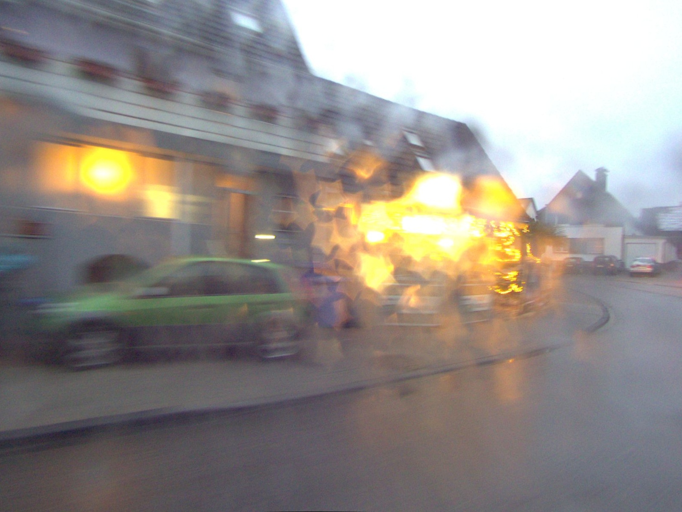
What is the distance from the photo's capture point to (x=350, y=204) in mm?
8977

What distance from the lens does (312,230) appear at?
1064 cm

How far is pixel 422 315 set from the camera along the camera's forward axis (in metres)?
9.34

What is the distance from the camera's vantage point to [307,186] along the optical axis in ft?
34.8

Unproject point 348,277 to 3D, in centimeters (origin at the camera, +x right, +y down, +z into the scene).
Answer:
(15, 46, 907)

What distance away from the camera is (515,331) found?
9678 millimetres

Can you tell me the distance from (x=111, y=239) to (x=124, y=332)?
3587mm

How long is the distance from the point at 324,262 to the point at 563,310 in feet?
27.1

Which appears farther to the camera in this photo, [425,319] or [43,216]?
[425,319]

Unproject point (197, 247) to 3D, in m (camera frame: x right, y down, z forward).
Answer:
(-3.15, -0.17, 9.07)

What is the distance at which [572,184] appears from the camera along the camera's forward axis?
144ft

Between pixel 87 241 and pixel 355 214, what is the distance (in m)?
5.35

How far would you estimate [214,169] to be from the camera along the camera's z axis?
30.6 ft

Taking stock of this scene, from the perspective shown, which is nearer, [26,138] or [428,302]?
[26,138]

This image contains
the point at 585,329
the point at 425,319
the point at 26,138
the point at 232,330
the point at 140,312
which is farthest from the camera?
the point at 585,329

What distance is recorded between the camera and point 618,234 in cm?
4094

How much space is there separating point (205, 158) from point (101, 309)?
4619 millimetres

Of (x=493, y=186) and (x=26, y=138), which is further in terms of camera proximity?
(x=493, y=186)

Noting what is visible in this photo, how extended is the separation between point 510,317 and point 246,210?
7486mm

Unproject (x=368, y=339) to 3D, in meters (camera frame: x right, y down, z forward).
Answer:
(0.57, 1.69, 8.84)

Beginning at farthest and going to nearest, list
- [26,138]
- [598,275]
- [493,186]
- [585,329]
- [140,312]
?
1. [598,275]
2. [493,186]
3. [585,329]
4. [26,138]
5. [140,312]

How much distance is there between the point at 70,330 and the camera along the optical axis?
5.11 meters

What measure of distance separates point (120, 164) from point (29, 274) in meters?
2.59
